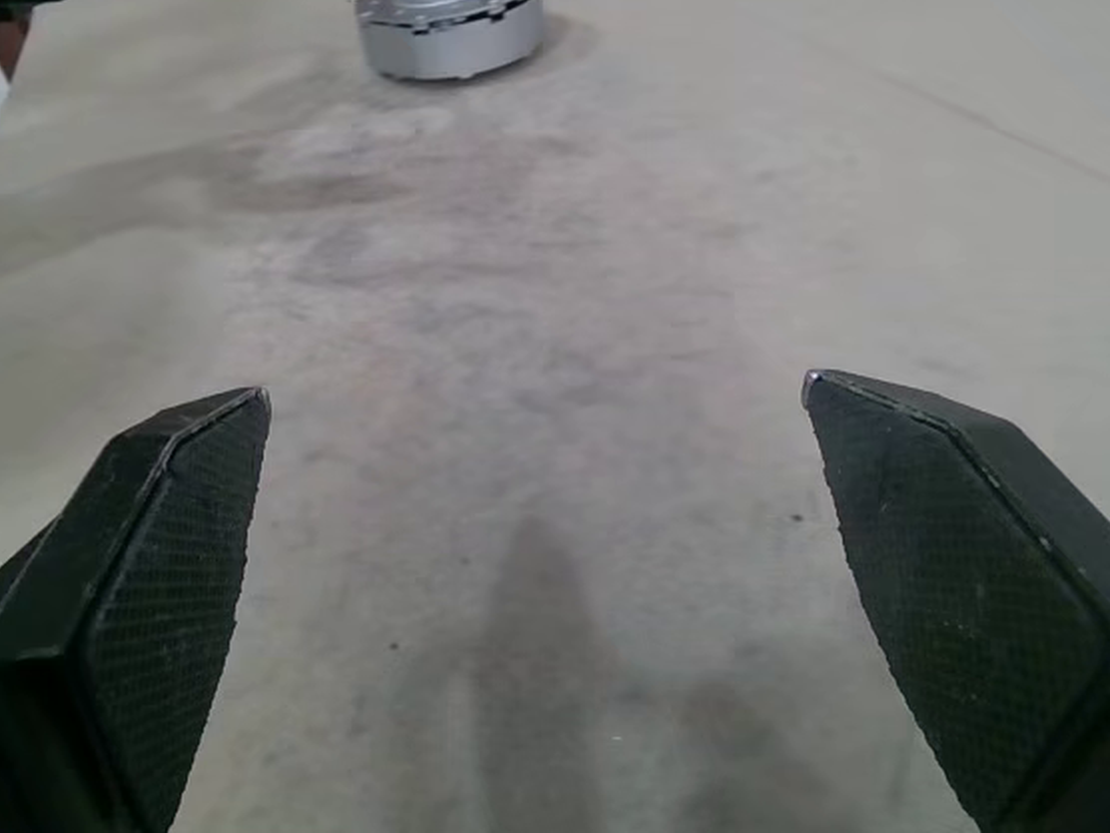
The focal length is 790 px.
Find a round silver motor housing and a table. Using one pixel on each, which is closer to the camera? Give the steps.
Round silver motor housing: pixel (450, 14), depth ≈ 35.9 cm
Table: pixel (679, 234), depth ≈ 25.4 cm
Compare the depths: 25.4 < 35.9
Answer: table
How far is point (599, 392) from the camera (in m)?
0.21
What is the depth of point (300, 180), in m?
0.33
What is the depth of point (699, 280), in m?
0.23
